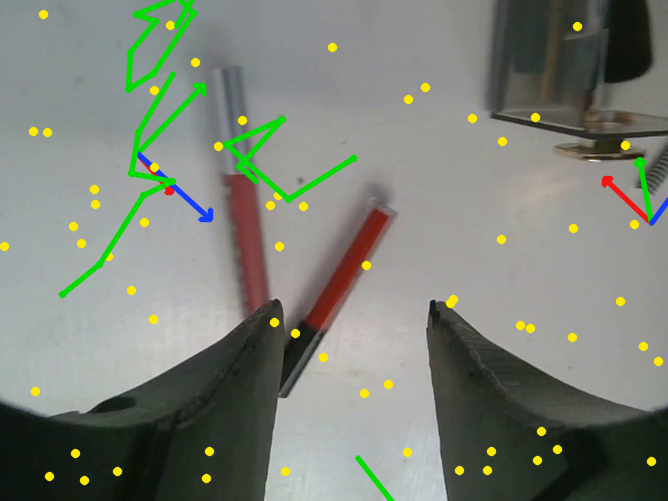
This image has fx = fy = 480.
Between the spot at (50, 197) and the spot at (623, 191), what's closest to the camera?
The spot at (50, 197)
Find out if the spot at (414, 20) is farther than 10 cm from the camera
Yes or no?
Yes
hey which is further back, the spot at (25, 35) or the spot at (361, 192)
The spot at (361, 192)
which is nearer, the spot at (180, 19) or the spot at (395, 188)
The spot at (180, 19)
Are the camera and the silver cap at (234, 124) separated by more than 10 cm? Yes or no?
Yes
